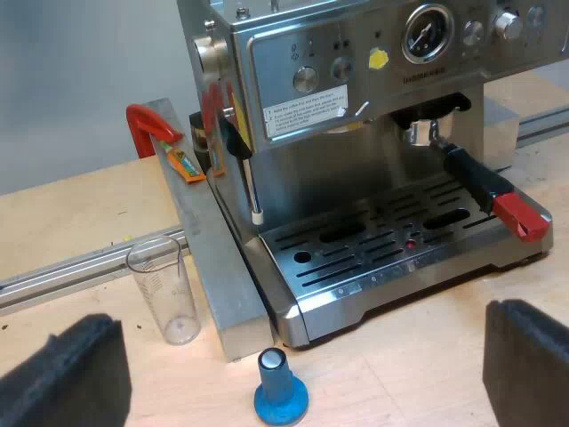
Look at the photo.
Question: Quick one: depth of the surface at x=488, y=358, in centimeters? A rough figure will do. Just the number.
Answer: 12

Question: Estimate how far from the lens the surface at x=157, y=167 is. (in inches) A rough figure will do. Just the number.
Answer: 33

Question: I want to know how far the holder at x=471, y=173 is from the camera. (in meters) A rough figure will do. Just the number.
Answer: 0.49

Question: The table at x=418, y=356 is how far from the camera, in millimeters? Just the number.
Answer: 528

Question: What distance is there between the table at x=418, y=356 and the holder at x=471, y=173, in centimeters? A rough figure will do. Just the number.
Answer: 18

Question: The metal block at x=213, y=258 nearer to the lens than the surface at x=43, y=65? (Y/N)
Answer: Y.

